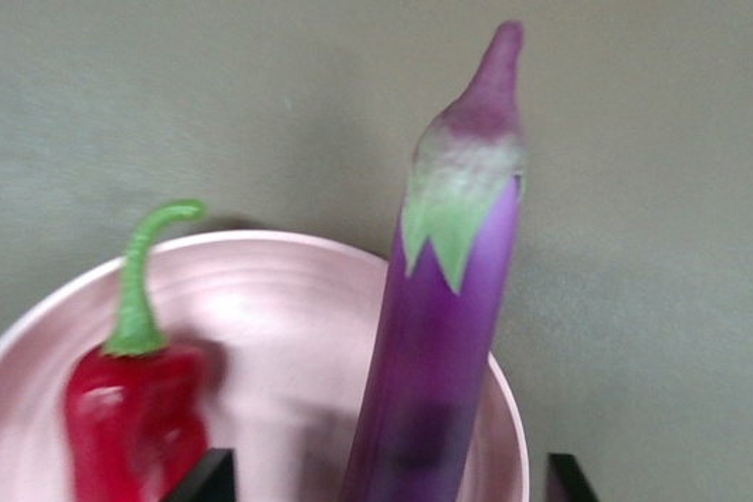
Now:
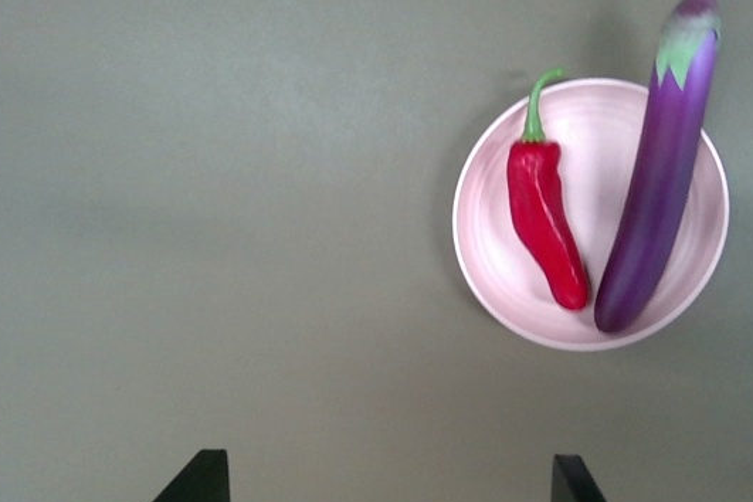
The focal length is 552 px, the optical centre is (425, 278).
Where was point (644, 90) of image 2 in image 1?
[382, 266]
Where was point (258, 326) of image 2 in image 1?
out of view
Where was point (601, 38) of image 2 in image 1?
[315, 150]
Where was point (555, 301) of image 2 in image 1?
out of view
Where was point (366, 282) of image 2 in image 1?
out of view
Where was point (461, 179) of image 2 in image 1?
out of view
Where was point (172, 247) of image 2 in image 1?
out of view
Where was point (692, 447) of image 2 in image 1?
out of view
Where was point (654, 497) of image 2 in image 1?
out of view
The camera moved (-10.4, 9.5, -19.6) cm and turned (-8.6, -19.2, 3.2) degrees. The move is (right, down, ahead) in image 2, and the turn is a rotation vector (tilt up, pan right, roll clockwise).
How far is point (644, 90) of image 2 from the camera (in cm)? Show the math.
Match in image 1: (382, 266)
Lens distortion: small
With the camera's turn undone = (382, 266) rotated by (8.6, 19.2, -3.2) degrees = (568, 177)
Shift in y = 177 - 90 = 87 px
Pixels from centre = 177 - 278 = -101 px
Depth = (focal length × move down - pixels from centre × move ahead) / shift = (552 × 9.5 - (-101) × (-19.6)) / 87 = (5244 - 1979.6) / 87 = 3264.4 / 87 = 37.5 cm
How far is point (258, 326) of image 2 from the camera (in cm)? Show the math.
Match in image 1: out of view, so can't triangulate
Depth by eye ≈ 46.9 cm
